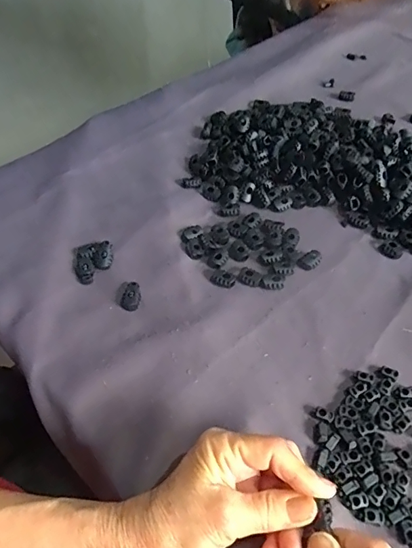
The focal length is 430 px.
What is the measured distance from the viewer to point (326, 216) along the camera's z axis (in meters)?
0.47

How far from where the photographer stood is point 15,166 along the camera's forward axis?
0.52m

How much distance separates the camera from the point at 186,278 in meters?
0.41

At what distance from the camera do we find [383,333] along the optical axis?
0.38 m

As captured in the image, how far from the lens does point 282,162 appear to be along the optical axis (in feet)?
1.63

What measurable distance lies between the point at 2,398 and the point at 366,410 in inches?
12.21

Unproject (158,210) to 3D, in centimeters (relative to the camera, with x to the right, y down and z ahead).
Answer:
(-5.1, -6.8, 46.5)

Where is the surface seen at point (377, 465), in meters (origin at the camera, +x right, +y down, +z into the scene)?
(0.121, 0.136, 0.306)

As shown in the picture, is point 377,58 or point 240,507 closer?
point 240,507

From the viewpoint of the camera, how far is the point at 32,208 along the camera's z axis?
0.48m

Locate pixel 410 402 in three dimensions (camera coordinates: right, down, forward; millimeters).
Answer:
(159, 100, 336)

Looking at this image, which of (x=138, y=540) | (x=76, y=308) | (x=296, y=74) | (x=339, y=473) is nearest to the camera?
(x=138, y=540)

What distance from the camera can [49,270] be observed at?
0.42 meters

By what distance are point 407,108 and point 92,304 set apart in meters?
0.52

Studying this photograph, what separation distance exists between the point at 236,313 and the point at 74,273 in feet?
0.54

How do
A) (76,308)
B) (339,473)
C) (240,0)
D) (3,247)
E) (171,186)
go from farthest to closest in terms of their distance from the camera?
1. (240,0)
2. (171,186)
3. (3,247)
4. (76,308)
5. (339,473)

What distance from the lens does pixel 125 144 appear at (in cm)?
54.3

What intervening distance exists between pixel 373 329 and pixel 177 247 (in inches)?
7.85

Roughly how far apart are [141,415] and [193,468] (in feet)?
0.29

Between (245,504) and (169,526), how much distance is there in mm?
44

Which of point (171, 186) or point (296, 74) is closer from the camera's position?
point (171, 186)

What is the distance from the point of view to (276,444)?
0.840 feet
